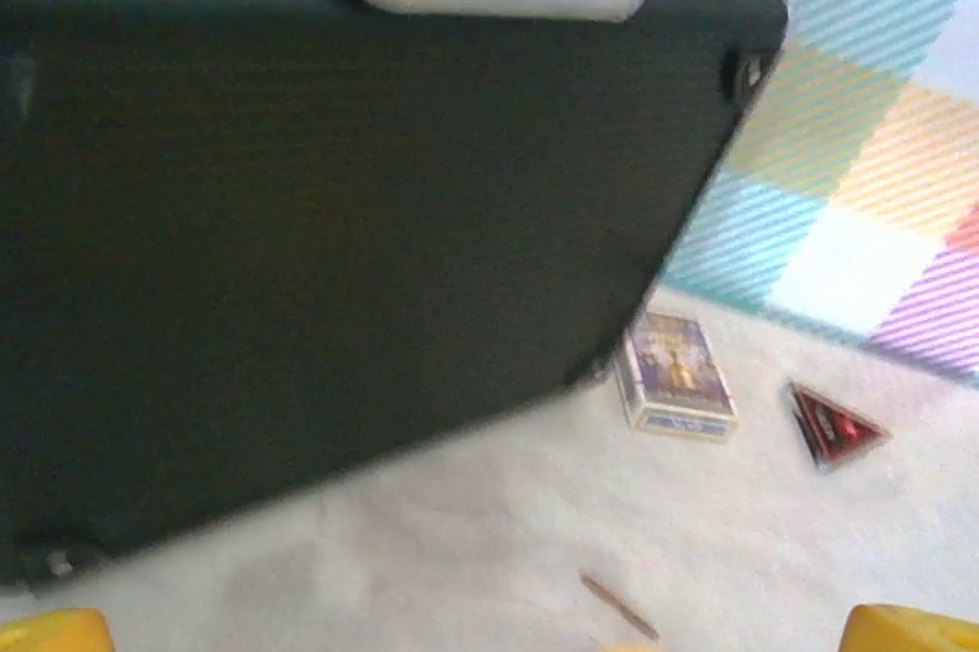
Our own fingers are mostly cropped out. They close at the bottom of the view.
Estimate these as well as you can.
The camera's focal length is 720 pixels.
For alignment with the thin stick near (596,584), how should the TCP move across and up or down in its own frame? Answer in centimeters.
5.6 right; 15.0 down

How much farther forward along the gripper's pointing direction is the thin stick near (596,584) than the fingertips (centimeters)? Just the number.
17.7

